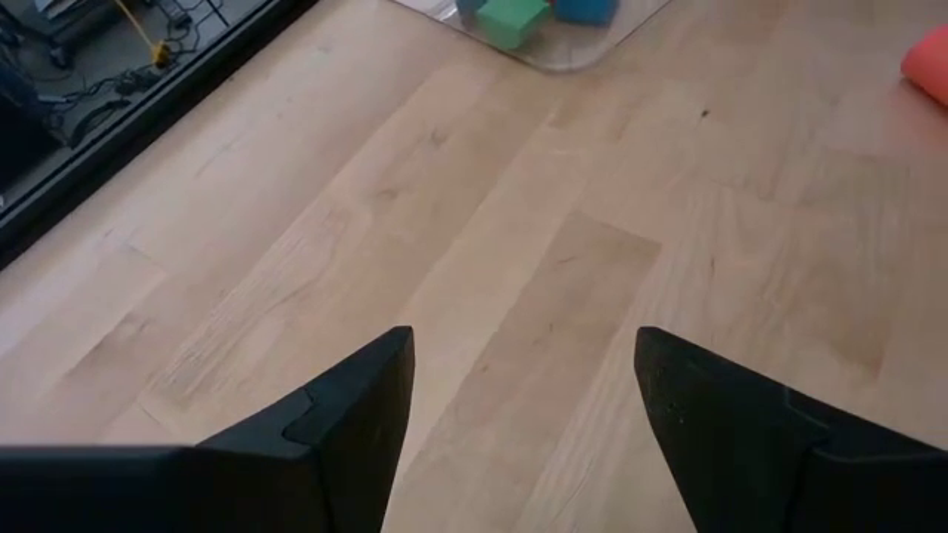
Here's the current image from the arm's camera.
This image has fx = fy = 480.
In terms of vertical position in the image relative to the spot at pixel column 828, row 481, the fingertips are further up.
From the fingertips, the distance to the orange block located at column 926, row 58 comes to 275 millimeters.
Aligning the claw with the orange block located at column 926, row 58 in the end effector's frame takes 210 millimeters to the right and 74 millimeters up.
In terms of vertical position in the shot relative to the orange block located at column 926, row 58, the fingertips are further down.
